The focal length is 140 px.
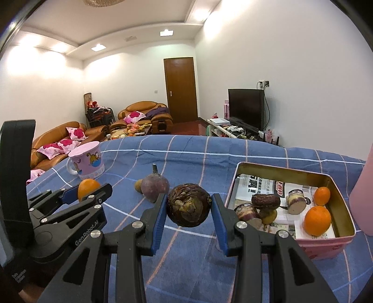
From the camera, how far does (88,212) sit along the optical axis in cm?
9.3

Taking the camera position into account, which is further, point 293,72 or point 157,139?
point 293,72

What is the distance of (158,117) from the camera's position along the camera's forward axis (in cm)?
317.1

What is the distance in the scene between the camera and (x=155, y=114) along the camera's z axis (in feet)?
11.11

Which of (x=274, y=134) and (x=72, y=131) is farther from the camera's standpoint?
(x=72, y=131)

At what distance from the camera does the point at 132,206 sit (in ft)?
0.77

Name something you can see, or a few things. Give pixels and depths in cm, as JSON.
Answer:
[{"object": "pink tin", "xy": [283, 172], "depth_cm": 22.0}, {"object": "dark brown scaly fruit", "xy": [188, 205], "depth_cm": 10.4}]

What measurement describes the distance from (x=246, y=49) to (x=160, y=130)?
251.9 cm

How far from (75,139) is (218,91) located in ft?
10.23

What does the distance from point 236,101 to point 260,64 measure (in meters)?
0.63

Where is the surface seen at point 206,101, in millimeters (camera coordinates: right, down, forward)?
(485, -1570, 3563)

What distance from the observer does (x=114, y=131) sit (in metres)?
2.36

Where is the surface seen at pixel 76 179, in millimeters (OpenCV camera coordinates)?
(-328, 57, 323)

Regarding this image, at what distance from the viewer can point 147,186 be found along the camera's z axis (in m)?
0.23

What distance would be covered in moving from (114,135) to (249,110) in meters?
1.91

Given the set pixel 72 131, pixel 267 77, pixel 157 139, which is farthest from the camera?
pixel 72 131

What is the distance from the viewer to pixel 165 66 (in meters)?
3.60

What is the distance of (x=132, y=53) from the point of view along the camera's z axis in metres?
3.20
